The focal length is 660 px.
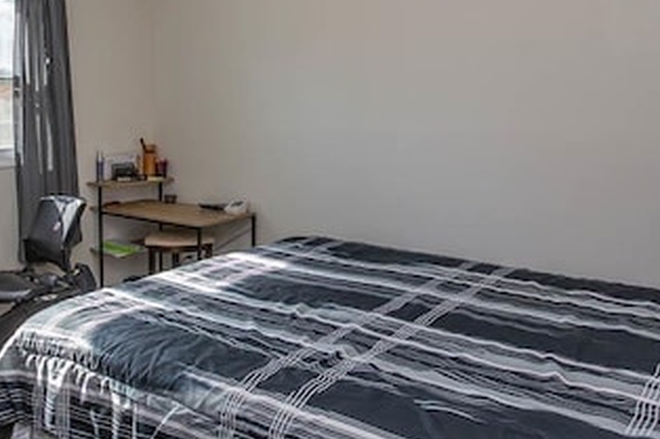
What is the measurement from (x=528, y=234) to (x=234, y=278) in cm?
149

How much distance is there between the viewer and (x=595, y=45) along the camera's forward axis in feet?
9.90

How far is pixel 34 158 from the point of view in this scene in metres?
3.48

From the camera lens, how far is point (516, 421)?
149 cm

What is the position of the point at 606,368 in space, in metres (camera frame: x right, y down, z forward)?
(0.67, 0.36, 1.82)

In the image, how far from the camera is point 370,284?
2513 millimetres

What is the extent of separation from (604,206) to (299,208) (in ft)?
5.11

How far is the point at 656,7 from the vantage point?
9.49 feet

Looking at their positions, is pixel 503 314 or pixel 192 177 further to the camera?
pixel 192 177

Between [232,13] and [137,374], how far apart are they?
2835 mm

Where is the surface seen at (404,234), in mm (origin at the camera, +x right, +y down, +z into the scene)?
(366, 68, 3582)

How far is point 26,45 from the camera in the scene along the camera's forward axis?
3382mm

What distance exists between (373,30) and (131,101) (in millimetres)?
1706

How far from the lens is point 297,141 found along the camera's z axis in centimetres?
383

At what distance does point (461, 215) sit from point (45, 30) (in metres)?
2.47

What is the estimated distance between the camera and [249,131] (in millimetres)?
3999

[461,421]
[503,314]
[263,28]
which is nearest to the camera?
[461,421]

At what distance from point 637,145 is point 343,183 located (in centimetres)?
140

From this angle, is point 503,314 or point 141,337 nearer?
point 141,337

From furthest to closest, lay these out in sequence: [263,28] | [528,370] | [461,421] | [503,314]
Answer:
[263,28], [503,314], [528,370], [461,421]

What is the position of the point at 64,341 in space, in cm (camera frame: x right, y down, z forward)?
(-77, 35, 182)

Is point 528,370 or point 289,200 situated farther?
point 289,200

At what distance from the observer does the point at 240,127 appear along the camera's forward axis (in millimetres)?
4026
